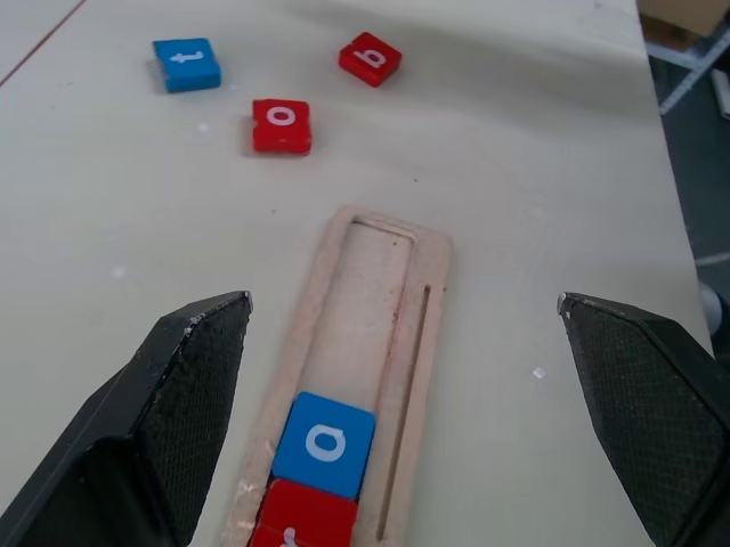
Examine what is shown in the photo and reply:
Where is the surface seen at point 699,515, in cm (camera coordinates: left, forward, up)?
(-4.6, 6.0, -3.3)

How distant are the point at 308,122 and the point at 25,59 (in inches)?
6.05

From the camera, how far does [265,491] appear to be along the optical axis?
6.08 inches

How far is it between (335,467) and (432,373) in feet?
0.18

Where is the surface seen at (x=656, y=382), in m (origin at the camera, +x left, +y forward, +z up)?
(-0.046, 0.070, -0.017)

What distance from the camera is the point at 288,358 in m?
0.18

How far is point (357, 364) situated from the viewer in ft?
0.60

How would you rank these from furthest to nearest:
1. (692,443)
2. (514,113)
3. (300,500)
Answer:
(514,113) → (300,500) → (692,443)

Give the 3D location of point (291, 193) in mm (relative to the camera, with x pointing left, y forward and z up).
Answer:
(36, 222, 40)

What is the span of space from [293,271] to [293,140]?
2.91 inches

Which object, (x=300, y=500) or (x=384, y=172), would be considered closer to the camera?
(x=300, y=500)

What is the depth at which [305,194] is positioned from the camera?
0.22 meters

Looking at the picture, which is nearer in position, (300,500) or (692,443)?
(692,443)

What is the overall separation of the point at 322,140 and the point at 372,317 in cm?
10.6

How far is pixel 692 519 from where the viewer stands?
0.202 ft

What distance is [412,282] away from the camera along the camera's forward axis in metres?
0.21

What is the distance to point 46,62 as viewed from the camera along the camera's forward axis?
23.6 cm

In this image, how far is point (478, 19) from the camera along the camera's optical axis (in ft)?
1.09

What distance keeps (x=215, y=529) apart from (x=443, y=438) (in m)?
0.09

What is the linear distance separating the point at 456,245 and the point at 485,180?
0.05m

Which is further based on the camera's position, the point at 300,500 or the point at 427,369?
the point at 427,369

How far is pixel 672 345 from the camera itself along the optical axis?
0.07 m

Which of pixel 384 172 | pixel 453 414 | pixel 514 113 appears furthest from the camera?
pixel 514 113
